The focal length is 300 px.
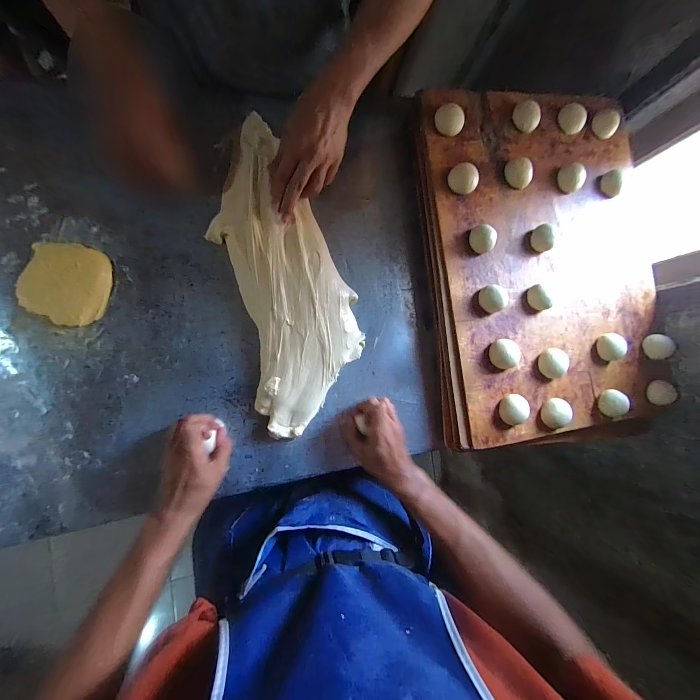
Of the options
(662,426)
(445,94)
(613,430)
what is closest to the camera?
(445,94)

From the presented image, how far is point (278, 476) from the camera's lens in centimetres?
44.6

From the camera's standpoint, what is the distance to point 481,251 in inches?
19.09

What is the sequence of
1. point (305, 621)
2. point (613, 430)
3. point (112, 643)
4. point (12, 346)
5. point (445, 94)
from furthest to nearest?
point (613, 430), point (445, 94), point (12, 346), point (112, 643), point (305, 621)

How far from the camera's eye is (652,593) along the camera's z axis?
67.1cm

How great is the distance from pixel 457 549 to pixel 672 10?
984 mm

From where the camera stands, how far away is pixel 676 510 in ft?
1.96

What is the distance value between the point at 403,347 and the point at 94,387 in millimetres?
450

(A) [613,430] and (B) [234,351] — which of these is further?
(A) [613,430]

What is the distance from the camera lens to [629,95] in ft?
1.96

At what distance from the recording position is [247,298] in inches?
17.46

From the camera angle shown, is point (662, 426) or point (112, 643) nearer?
point (112, 643)

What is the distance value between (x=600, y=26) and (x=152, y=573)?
4.204 ft

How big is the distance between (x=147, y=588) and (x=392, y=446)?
325 mm

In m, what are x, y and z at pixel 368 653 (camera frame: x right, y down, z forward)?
(0.013, 0.210, 0.204)

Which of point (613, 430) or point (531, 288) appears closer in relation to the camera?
point (531, 288)

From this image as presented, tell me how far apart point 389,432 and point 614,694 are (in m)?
0.28

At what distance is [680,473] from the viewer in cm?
57.2

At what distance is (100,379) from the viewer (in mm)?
404

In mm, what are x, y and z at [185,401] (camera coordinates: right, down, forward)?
(-237, 74, 426)

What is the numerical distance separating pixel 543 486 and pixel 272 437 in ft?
2.85

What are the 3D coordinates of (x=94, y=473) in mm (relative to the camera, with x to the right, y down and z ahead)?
(-342, 165, 397)

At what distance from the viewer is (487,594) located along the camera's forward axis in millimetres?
343
